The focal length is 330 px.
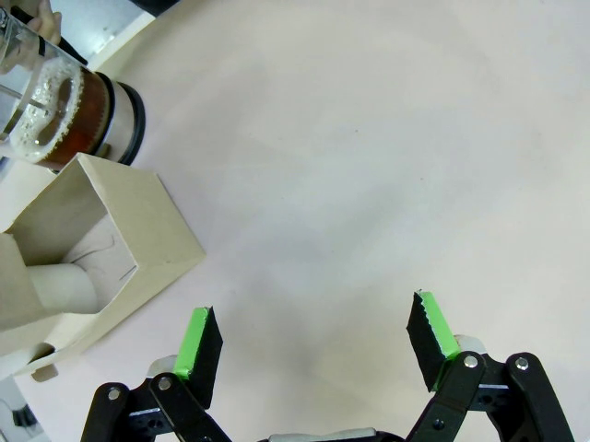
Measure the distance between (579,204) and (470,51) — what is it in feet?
0.52

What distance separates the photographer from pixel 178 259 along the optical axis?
0.21m

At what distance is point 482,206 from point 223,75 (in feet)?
0.76

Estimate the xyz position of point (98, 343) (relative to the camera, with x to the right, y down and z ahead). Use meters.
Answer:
(-0.185, 0.111, 0.264)

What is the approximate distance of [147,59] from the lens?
0.27 metres

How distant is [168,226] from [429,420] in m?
0.20

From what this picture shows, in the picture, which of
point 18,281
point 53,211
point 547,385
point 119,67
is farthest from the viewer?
point 119,67

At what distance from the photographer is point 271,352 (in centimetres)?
23.9

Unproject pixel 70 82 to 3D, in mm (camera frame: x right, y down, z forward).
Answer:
(-160, -102, 184)

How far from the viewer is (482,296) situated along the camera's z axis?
0.715 feet

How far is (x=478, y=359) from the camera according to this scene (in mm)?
84

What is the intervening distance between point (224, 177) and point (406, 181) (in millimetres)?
137

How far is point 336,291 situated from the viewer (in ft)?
0.77

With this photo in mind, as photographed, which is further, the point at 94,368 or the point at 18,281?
the point at 94,368

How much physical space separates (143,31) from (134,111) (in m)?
0.10

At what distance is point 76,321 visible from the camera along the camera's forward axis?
0.551ft

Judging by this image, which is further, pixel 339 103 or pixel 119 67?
pixel 119 67

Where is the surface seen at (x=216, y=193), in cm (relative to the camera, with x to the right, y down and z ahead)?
(-6.1, -2.5, 25.3)

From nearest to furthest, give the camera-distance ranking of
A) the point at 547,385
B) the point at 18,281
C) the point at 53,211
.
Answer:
1. the point at 547,385
2. the point at 18,281
3. the point at 53,211

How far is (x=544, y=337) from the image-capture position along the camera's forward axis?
0.677ft

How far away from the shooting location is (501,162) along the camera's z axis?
221 millimetres

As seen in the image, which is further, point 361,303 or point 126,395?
point 361,303

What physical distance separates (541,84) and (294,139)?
0.742 feet
